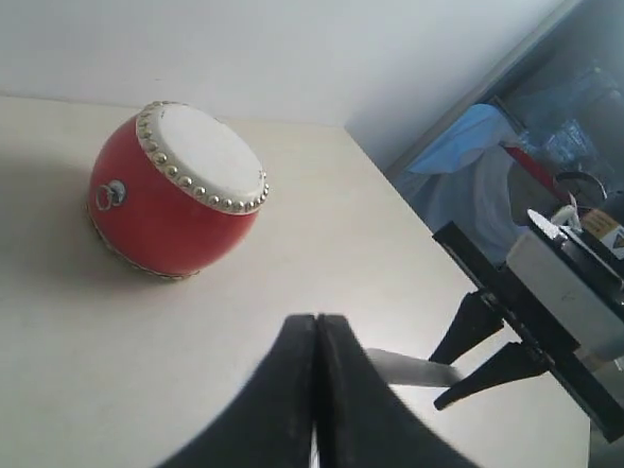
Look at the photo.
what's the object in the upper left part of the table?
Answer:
a red drum
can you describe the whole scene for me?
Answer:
a pale tabletop fills most of the view, with a red drum with a white top and metal studs tipped at an angle towards the upper left. a dark gripper pokes in from the bottom, with a flat grey piece partly hidden behind it. on the right there's a black and grey mechanical device, with some bluish see-through material behind it.
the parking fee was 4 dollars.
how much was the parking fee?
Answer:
4 dollars
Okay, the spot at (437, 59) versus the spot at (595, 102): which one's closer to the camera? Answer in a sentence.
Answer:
Comparing how far the spot at (437, 59) and the spot at (595, 102) are from the camera, the nearer is the spot at (437, 59).
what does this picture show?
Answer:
a small red drum with a white top sits on a pale table, with dark gripper parts at the bottom and some black and grey equipment on the right.
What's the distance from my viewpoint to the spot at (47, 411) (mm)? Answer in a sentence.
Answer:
In camera coordinates, the spot at (47, 411) has a depth of 320mm.
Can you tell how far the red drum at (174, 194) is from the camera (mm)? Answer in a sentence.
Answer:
Looking through the camera, the red drum at (174, 194) is about 386mm away.
